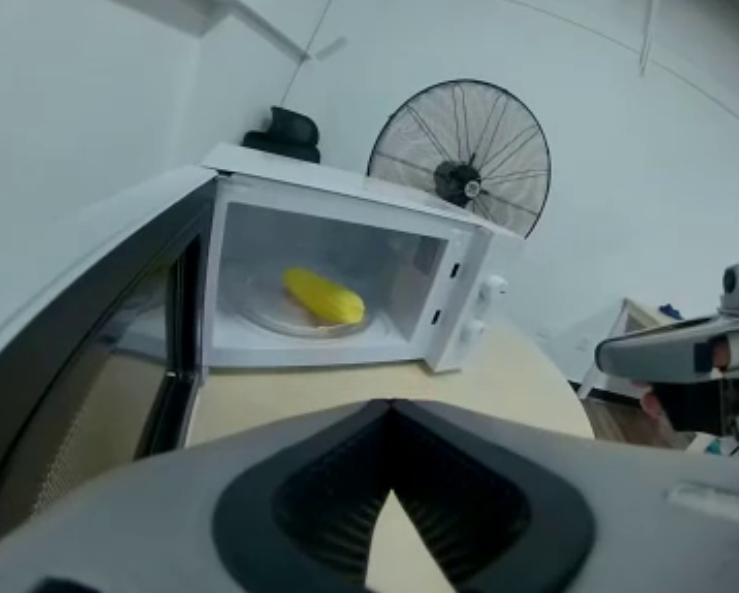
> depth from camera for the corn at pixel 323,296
452 millimeters
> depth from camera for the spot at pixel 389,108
1472 millimeters
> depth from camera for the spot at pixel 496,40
1224 millimeters
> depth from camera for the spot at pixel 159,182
173 millimeters
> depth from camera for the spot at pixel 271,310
452 millimeters
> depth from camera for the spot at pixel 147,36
670 millimeters
